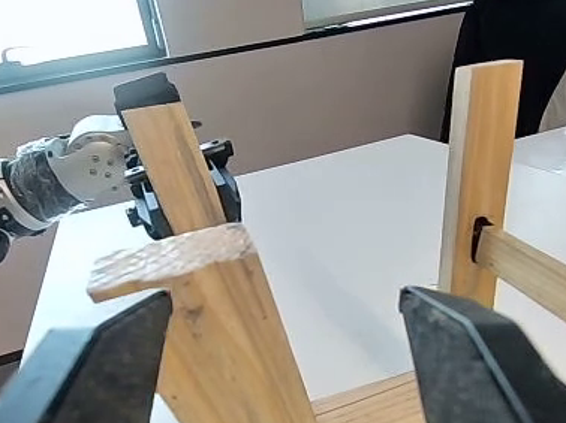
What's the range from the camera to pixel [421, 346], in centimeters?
9.0 cm

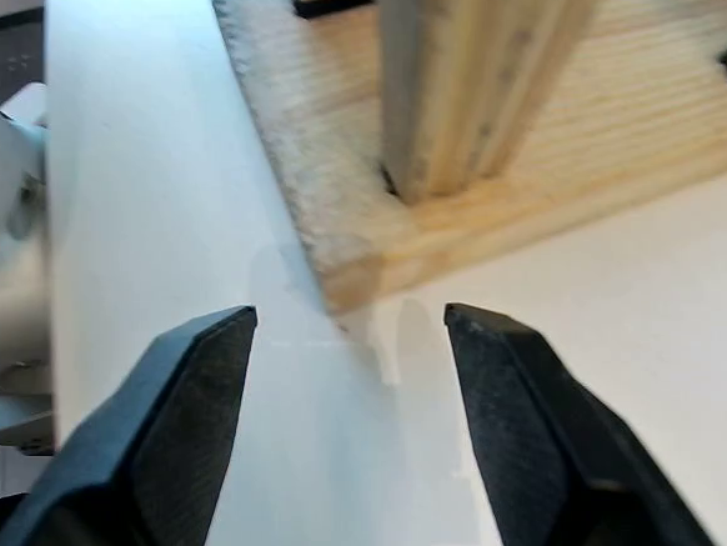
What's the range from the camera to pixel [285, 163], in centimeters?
14.4 cm

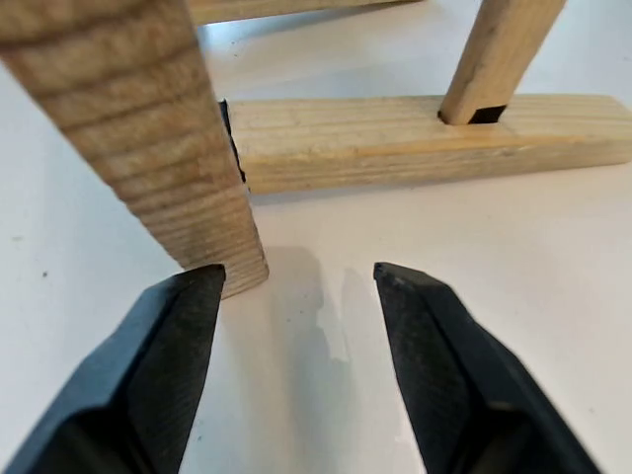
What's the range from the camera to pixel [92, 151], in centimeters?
5.9 cm

